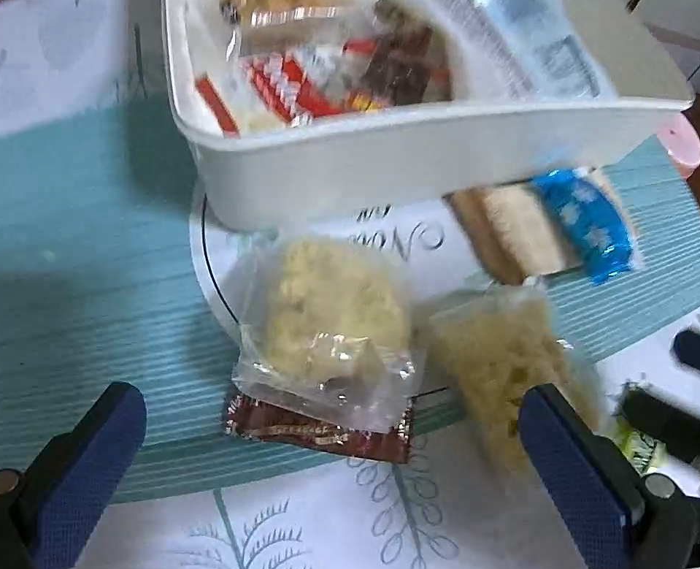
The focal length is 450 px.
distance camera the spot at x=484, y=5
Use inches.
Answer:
approximately 9.3 inches
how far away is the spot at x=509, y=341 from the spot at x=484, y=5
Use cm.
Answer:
approximately 20.6 centimetres
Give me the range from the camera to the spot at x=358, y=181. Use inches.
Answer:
approximately 7.8 inches
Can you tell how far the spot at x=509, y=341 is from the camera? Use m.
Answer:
approximately 0.192 metres
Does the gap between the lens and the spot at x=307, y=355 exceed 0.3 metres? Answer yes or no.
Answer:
no
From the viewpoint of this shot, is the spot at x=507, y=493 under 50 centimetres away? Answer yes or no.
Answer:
yes
